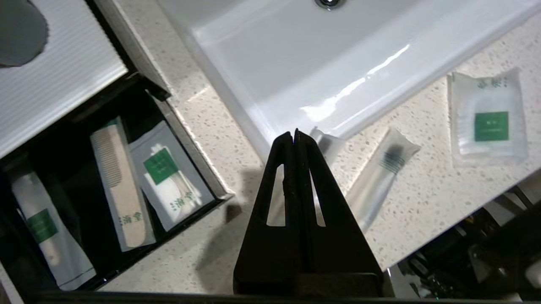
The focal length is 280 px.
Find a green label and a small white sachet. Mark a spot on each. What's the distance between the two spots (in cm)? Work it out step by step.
Green label: pixel (160, 165), depth ~ 28.3 cm
Small white sachet: pixel (488, 122), depth ~ 26.6 cm
Difference across the image ~ 32.8 cm
Depth difference = 28.3 - 26.6 = 1.7 cm
Distance = sqrt(difference across the image**2 + depth difference**2) = sqrt(32.8**2 + 1.7**2) = 32.8 cm
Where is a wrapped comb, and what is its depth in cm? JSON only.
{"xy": [118, 181], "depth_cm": 28.7}
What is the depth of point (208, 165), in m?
0.300
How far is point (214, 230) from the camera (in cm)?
29.1
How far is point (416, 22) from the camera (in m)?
0.439
